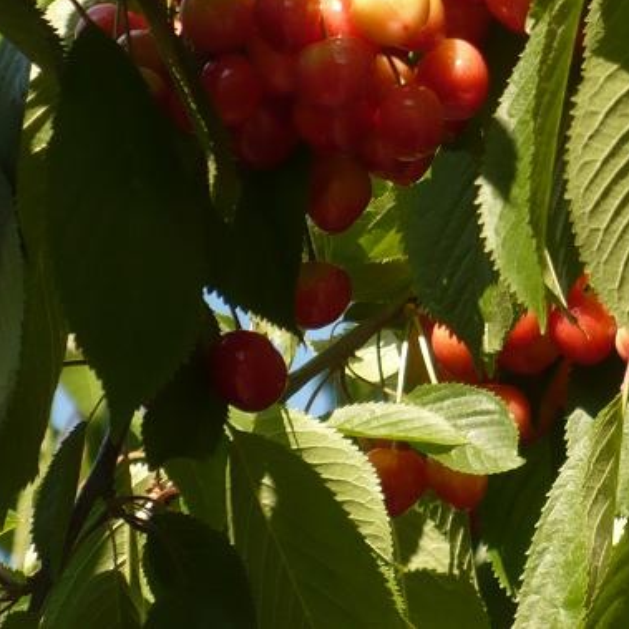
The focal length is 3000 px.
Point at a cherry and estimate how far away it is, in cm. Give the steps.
Pixel: (248, 370)
Edges: (219, 339), (276, 402)
Size in the image = √((276 − 219)² + (402 − 339)²) = 85 px
Physical size ≈ 1.9 cm
Depth = focal length × physical size ÷ size in the image = 3000 × 1.9 ÷ 85 = 67.1 cm
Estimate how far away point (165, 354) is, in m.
0.635
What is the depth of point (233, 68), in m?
0.670
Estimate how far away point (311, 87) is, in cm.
66.2
